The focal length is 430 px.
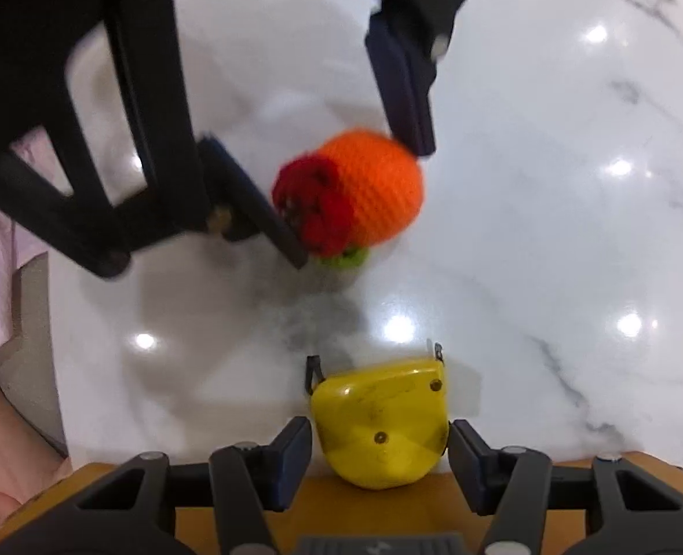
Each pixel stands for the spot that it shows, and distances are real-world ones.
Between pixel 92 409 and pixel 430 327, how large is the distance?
18.9cm

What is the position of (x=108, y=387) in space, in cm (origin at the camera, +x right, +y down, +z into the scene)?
(-12.8, 5.5, 20.4)

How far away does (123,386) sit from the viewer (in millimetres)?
204

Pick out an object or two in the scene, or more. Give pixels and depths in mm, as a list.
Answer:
- yellow tape measure (382, 428): 127 mm

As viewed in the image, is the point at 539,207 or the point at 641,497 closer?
the point at 641,497

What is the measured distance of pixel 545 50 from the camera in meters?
0.20

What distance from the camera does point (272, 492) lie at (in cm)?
9.0

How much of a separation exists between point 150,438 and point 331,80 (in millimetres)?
210

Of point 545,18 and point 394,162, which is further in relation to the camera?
point 545,18

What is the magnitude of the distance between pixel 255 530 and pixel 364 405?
0.07 metres

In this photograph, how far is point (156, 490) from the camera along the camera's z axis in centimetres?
7.1

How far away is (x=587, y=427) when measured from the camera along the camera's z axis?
18.3 centimetres

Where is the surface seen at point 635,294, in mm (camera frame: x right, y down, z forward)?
(149, 5, 184)

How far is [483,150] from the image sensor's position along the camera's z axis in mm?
203

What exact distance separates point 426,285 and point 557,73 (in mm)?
141

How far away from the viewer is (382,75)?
0.13 m

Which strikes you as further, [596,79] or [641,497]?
[596,79]

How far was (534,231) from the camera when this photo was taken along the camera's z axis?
7.72 inches
